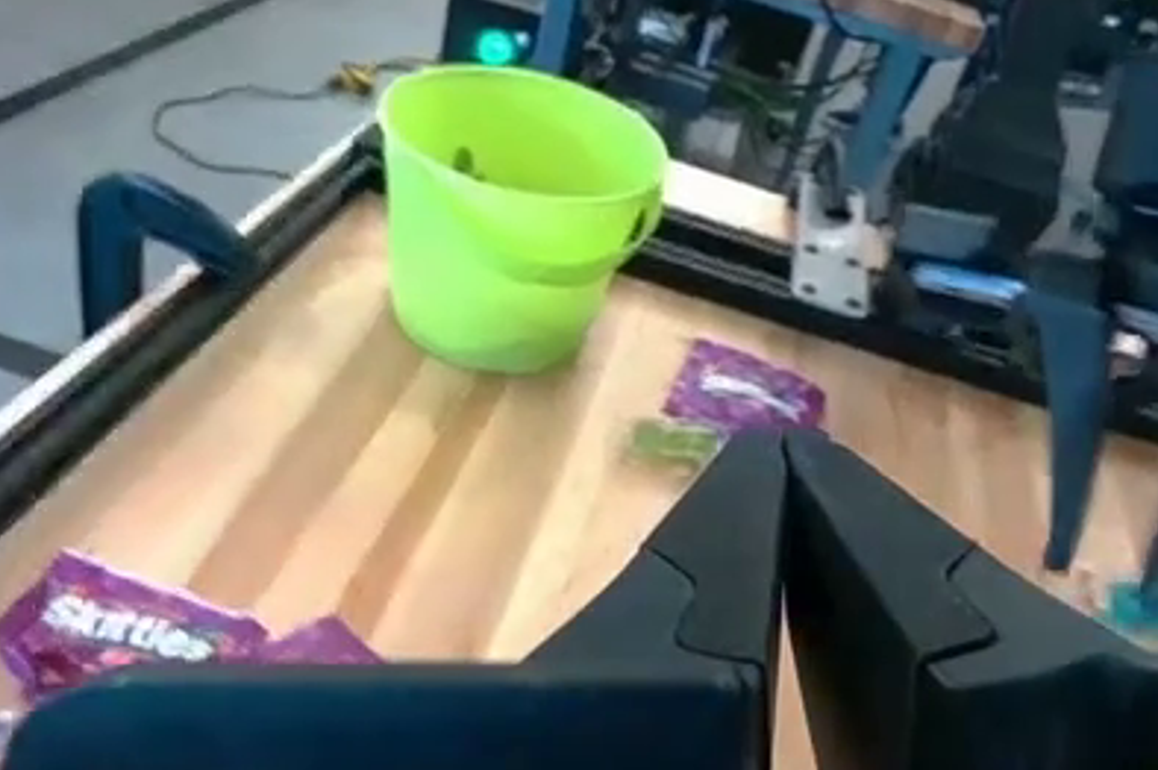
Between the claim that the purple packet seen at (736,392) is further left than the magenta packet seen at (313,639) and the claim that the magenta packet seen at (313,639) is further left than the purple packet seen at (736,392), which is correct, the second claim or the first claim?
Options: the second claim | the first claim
the second claim
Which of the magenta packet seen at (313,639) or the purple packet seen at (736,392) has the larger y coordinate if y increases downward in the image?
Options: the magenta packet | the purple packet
the magenta packet
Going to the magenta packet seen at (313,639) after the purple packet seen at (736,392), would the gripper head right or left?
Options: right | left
left
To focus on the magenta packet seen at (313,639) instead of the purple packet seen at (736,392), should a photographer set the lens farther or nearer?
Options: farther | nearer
nearer
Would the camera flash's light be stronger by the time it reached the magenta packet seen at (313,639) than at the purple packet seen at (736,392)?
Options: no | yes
yes
